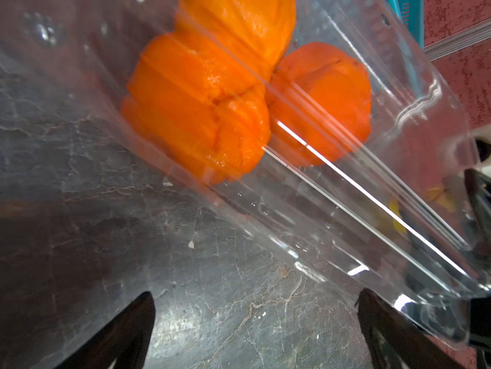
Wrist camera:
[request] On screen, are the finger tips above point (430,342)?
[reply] Yes.
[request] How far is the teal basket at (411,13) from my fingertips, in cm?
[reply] 41.2 cm, roughly.
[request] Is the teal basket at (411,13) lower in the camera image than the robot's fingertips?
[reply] No.
